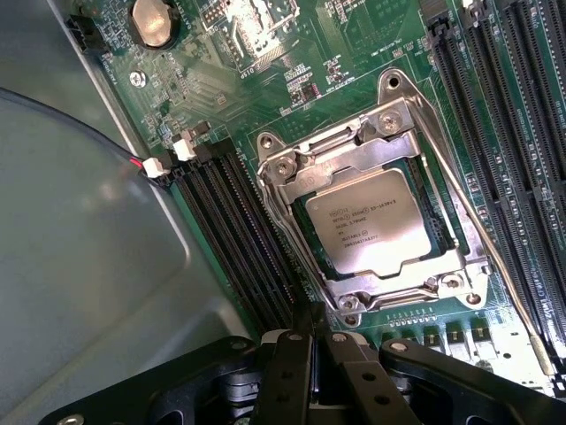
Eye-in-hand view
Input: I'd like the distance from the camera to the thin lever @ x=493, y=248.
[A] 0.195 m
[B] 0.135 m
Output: B
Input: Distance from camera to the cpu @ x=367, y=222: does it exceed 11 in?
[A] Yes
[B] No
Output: B
